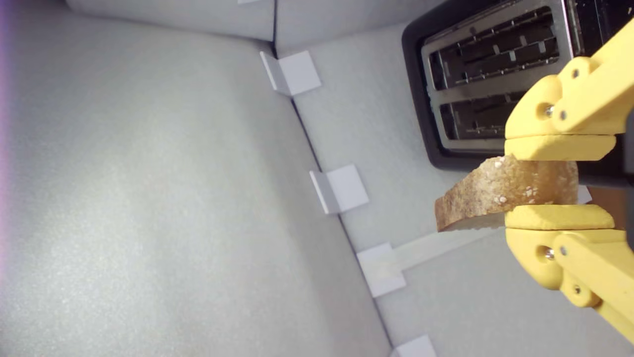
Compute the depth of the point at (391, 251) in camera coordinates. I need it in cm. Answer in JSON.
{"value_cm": 62.3}
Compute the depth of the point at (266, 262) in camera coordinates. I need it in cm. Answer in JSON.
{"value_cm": 46.3}
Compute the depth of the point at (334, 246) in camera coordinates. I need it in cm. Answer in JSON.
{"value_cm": 57.5}
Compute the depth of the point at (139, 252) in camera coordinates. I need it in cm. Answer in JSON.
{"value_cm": 38.0}
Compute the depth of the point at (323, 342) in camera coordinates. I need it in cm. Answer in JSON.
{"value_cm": 46.6}
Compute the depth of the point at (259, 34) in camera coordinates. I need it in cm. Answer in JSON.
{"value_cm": 63.7}
